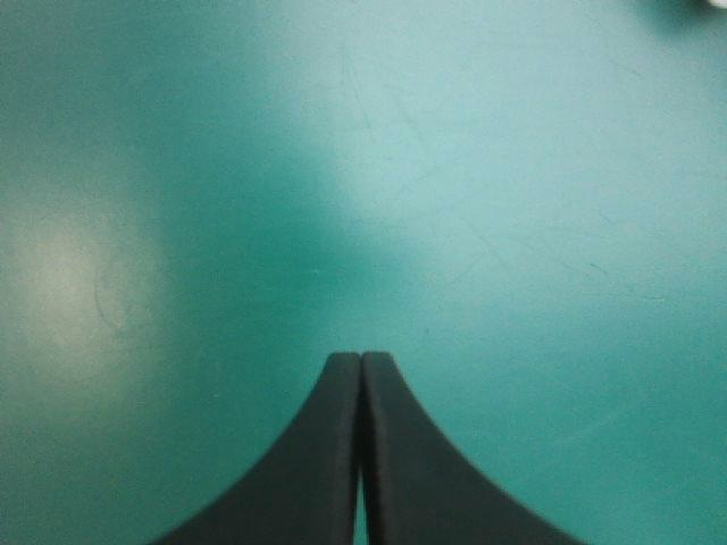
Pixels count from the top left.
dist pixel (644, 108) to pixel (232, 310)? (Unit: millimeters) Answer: The distance is about 180 mm.
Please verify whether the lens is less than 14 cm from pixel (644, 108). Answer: Nope
